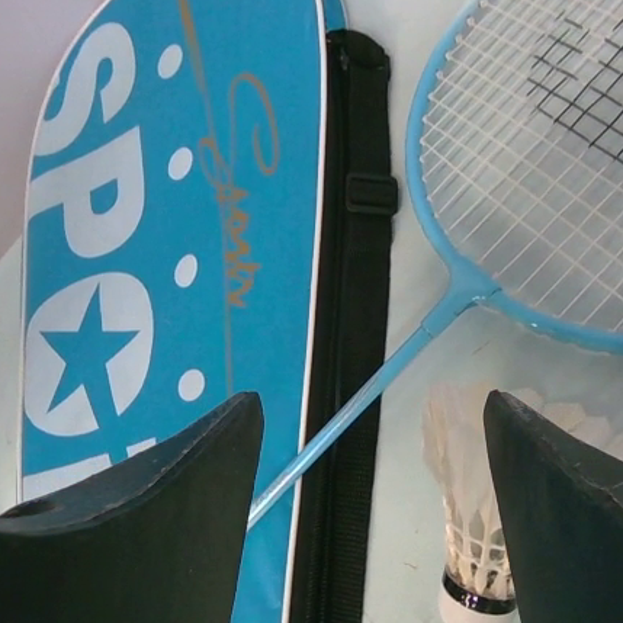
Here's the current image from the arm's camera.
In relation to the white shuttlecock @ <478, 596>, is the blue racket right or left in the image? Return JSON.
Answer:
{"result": "right"}
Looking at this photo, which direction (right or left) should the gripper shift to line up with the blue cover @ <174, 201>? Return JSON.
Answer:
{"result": "left"}
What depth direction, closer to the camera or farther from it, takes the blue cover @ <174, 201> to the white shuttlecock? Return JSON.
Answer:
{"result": "closer"}
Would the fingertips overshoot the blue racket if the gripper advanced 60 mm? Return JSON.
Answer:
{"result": false}
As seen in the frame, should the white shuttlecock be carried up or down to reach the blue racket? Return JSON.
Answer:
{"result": "up"}
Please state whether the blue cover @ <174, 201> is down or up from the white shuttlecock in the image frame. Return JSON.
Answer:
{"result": "up"}
